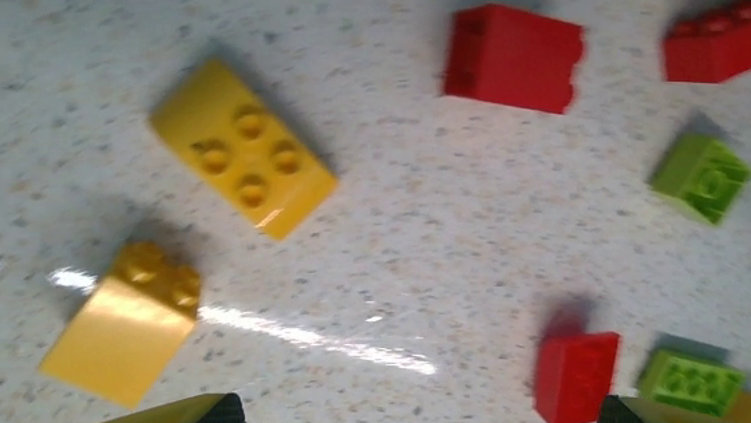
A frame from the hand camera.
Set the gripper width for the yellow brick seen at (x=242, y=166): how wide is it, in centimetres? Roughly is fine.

The yellow brick seen at (x=242, y=166): about 3 centimetres.

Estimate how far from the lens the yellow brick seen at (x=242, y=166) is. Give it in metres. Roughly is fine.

Around 0.17 metres.

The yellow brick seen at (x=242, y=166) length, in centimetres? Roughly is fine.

Around 6 centimetres long.

